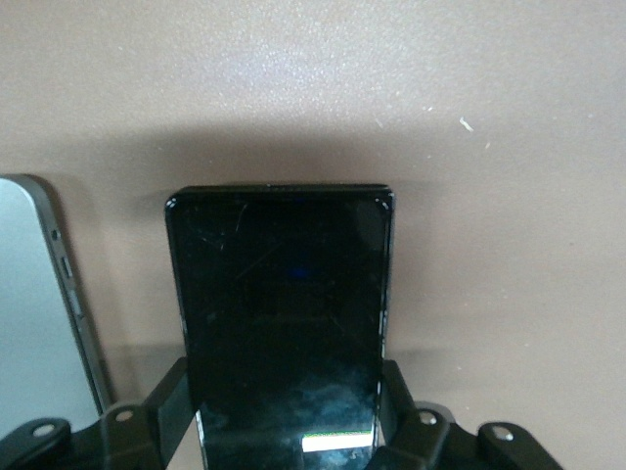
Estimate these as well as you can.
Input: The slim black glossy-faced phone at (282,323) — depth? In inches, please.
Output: approx. 4.9 inches
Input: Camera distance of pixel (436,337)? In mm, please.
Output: approx. 149 millimetres
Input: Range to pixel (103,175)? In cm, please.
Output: approx. 12.9 centimetres
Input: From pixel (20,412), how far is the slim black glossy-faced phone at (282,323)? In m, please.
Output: approx. 0.113 metres
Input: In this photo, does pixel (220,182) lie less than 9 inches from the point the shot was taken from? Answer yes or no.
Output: yes
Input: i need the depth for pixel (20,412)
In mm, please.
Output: approx. 145 millimetres
